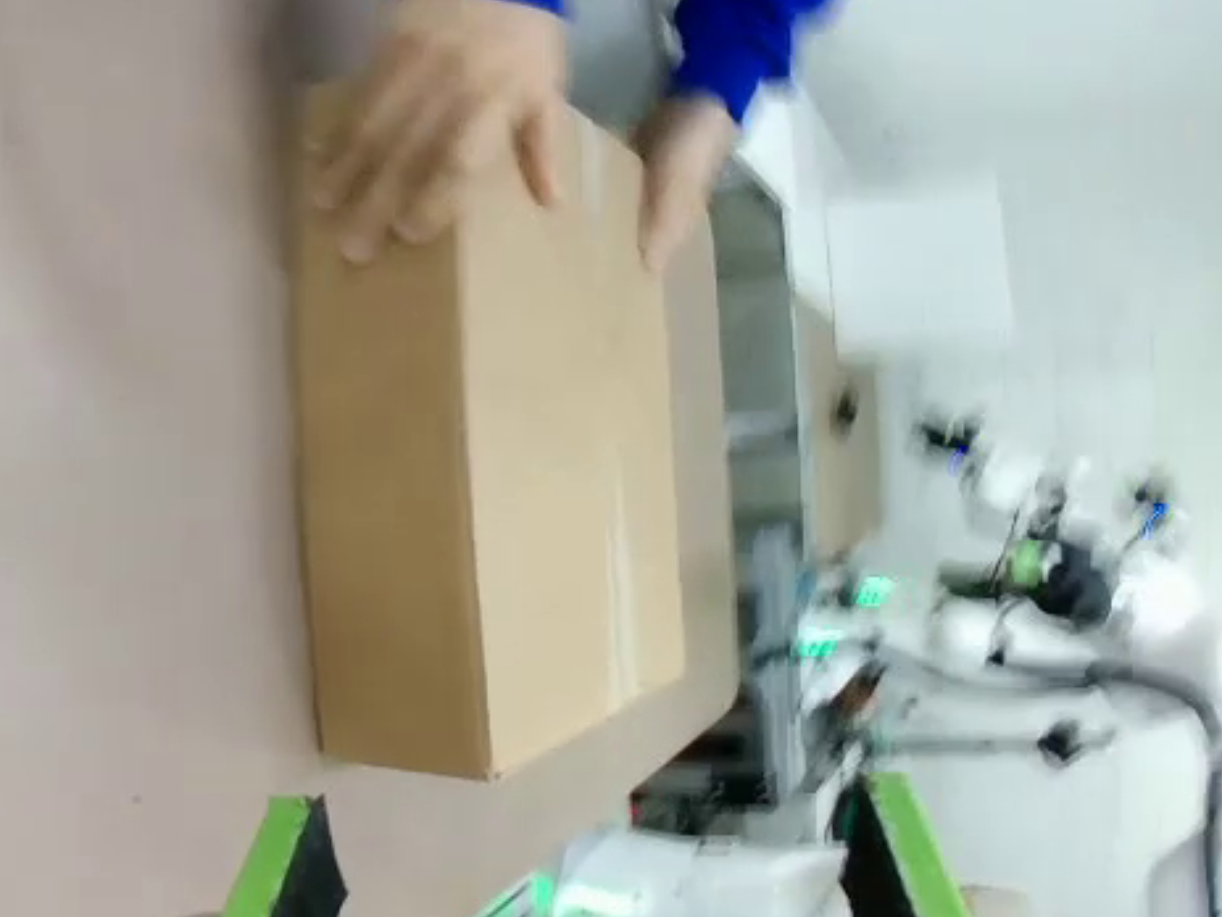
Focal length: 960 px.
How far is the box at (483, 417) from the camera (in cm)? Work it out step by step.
Real size ≈ 26.3 cm
Edges: (471, 191), (502, 772)
Size in pixels = √((502 − 471)² + (772 − 191)²) = 582 px
Depth = focal length × real size ÷ size in pixels = 960 × 26.3 ÷ 582 = 43.4 cm
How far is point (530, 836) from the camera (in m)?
0.64
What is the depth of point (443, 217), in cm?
40.1
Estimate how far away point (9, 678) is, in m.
0.32
